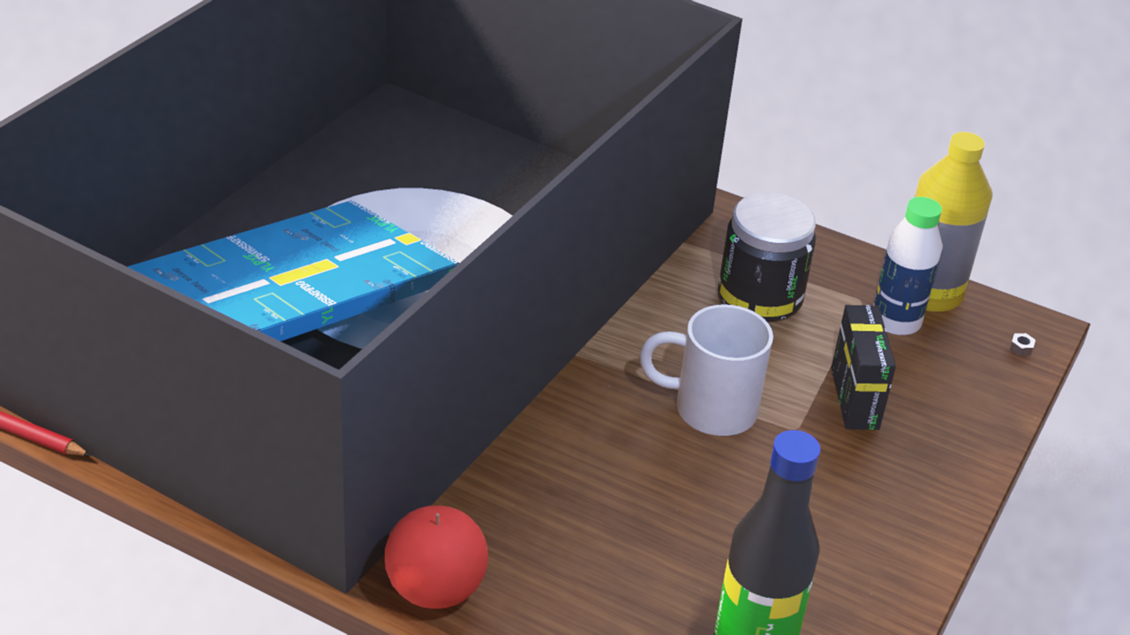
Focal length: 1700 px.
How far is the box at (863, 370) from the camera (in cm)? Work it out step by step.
Actual size ≈ 10.6 cm
Endpoints: (863, 305), (863, 429)
Apparent size = 429 − 305 = 124 px
Distance = focal length × actual size ÷ apparent size = 1700 × 10.6 ÷ 124 = 145.3 cm
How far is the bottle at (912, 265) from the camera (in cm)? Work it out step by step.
Actual size ≈ 4.6 cm
Endpoints: (884, 259), (935, 271)
Apparent size = √((935 − 884)² + (271 − 259)²) = 52 px
Distance = focal length × actual size ÷ apparent size = 1700 × 4.6 ÷ 52 = 150.4 cm
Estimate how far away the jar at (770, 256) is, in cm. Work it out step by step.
Actual size ≈ 7.9 cm
Endpoints: (724, 247), (810, 265)
Apparent size = √((810 − 724)² + (265 − 247)²) = 88 px
Distance = focal length × actual size ÷ apparent size = 1700 × 7.9 ÷ 88 = 152.6 cm
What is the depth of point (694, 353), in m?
1.402
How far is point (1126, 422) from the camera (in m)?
2.800
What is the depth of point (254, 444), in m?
1.237
